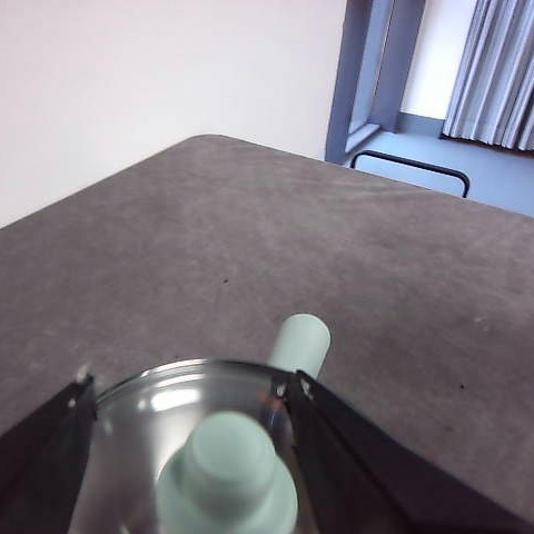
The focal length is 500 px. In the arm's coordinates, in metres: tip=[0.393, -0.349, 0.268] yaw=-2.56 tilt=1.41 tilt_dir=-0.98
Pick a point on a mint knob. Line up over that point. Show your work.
Mint knob: at (226, 483)
Spot straight below the gripper: (201, 509)
Error right in the picture ≈ 0.008 m
Error up in the picture ≈ 0.003 m
Picture right, in the arm's axes = (cos(yaw), sin(yaw)) = (cos(-2.56), sin(-2.56)) = (-0.836, -0.549)
Picture up, in the arm's axes = (-sin(yaw), cos(yaw)) = (0.549, -0.836)
Move = error right * picture right + error up * picture up = 0.008 * (-0.836, -0.549) + 0.003 * (0.549, -0.836) = (-0.005, -0.007) m
Target = tip + move = (0.393, -0.349) + (-0.005, -0.007) = (0.388, -0.356) m
Length of the move = sqrt((-0.005)^2 + (-0.007)^2) = 0.009 m
Lined up before the move (within 0.02 m)? 0.009 < 0.02, so yes
